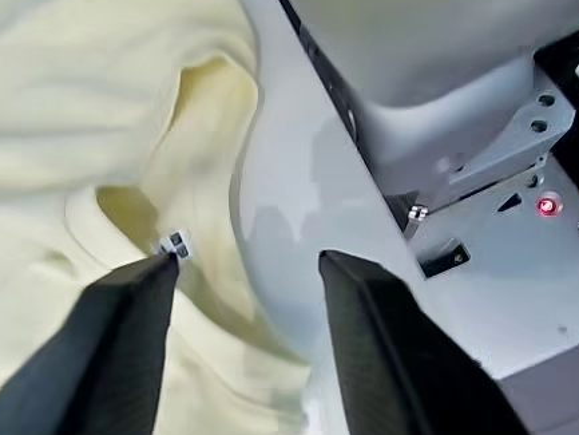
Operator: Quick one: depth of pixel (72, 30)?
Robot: 0.228 meters.
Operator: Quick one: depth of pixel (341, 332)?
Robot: 0.083 meters.
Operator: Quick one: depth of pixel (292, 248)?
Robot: 0.183 meters.
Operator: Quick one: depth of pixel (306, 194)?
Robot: 0.191 meters.
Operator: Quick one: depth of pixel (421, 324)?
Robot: 0.064 meters.
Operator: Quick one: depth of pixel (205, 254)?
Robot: 0.182 meters.
